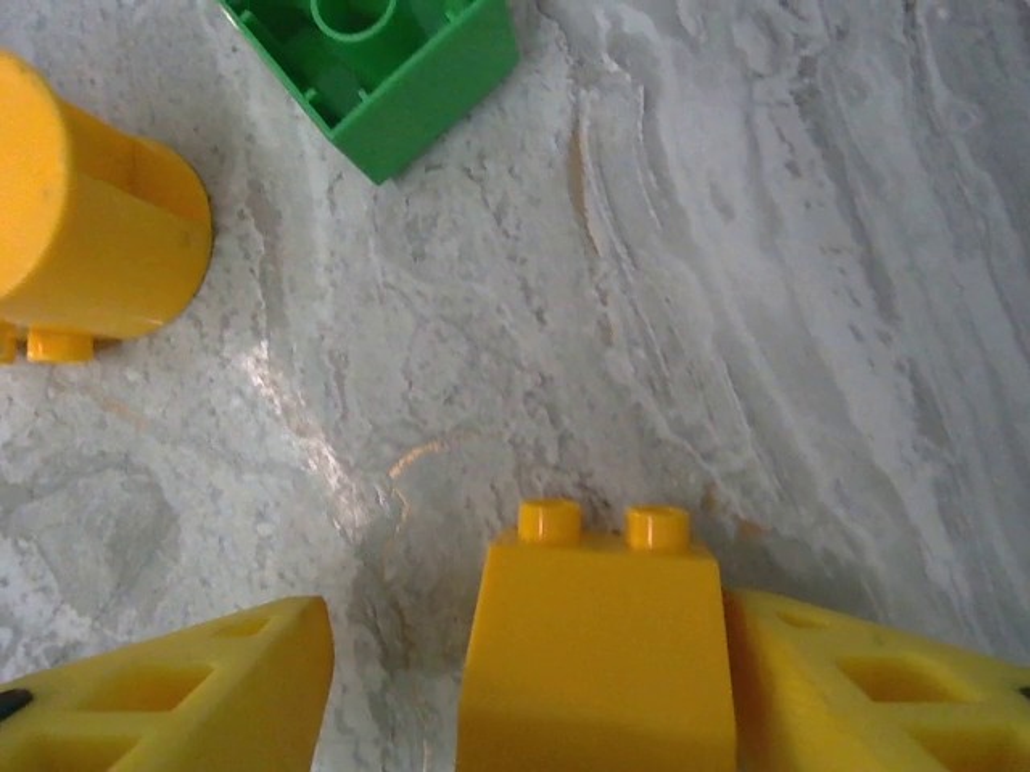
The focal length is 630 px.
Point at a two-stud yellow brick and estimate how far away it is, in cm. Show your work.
Pixel: (596, 645)
Opposite edges: (470, 636), (726, 636)
Size in pixels = 726 − 470 = 256 px
Actual size ≈ 3.2 cm
Depth = focal length × actual size / size in pixels = 630 × 3.2 / 256 = 7.9 cm
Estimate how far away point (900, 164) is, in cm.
9.7
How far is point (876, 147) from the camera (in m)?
0.098
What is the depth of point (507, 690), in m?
0.073
